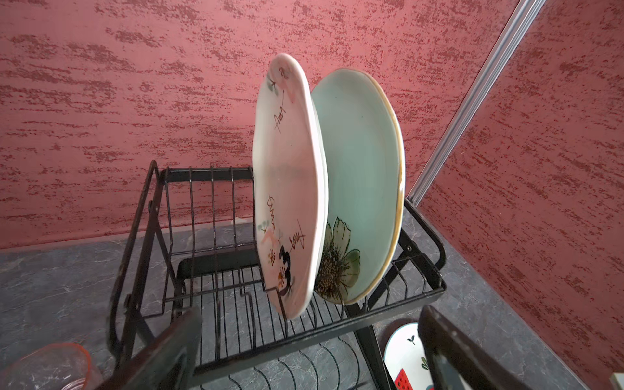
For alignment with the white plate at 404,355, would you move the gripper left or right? right
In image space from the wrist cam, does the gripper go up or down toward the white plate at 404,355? down
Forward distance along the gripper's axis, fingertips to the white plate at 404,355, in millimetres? 161 millimeters
